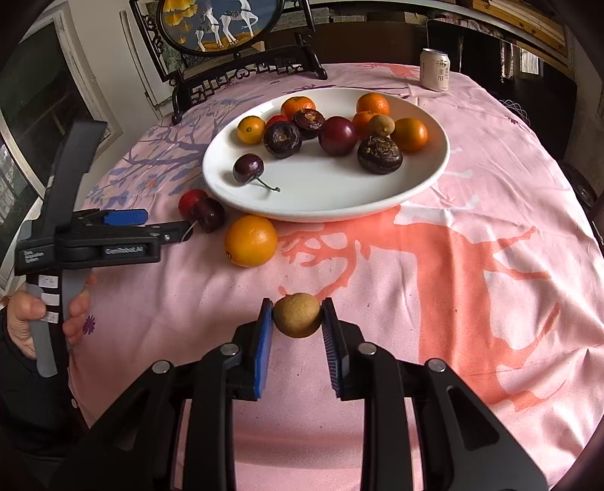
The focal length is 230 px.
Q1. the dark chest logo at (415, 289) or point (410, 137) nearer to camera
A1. not in frame

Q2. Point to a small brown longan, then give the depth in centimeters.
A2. (297, 315), 11 cm

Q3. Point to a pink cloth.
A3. (472, 283)

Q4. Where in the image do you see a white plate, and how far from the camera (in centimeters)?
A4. (423, 178), 16 cm

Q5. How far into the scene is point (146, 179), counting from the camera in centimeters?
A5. roughly 30 cm

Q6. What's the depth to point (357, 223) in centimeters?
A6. roughly 18 cm

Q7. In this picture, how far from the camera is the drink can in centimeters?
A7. roughly 29 cm

